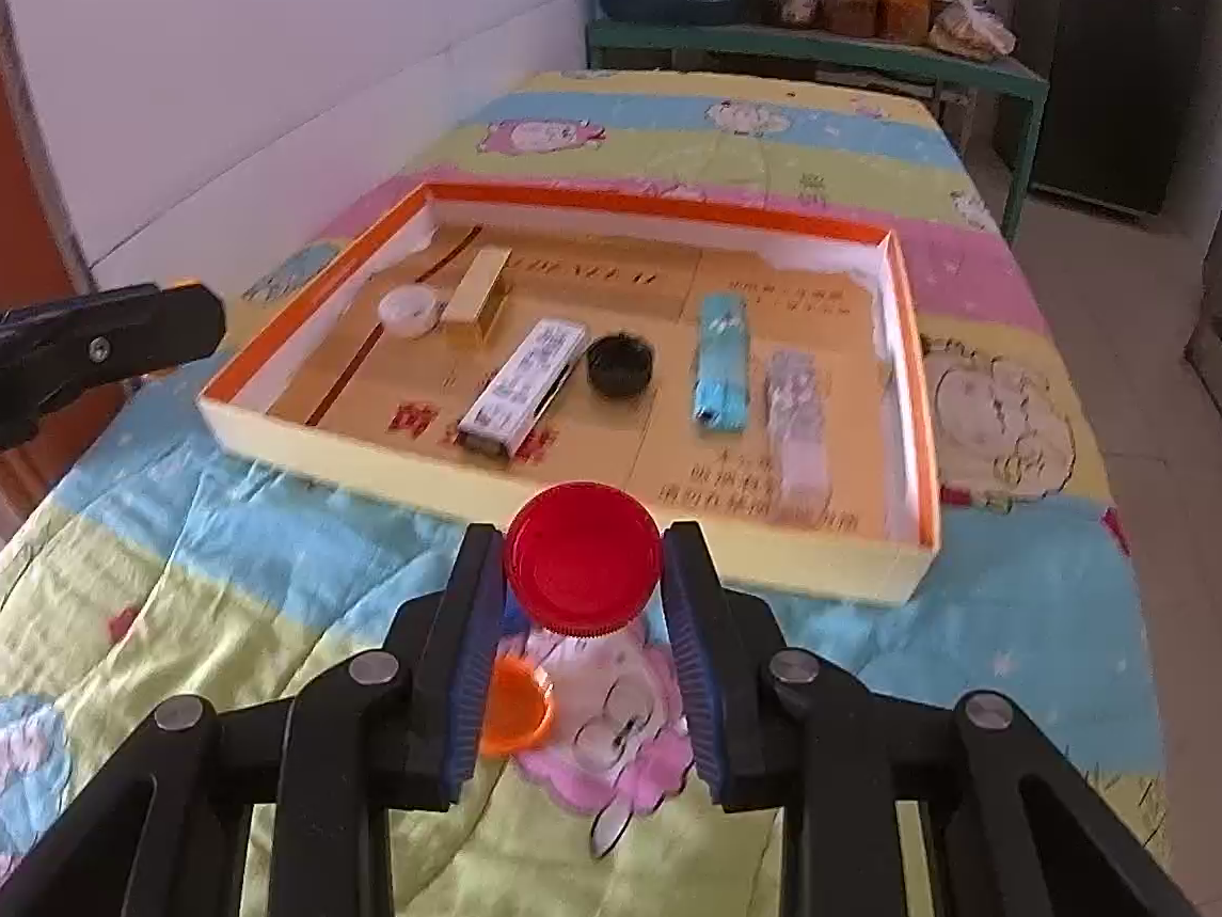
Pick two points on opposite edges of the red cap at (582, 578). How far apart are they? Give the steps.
True size ≈ 3.1 cm
Endpoints: (582, 481), (582, 636)
Apparent size = 636 - 481 = 155 px
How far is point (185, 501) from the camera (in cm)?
25.2
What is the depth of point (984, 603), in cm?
19.8
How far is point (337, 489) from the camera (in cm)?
25.6
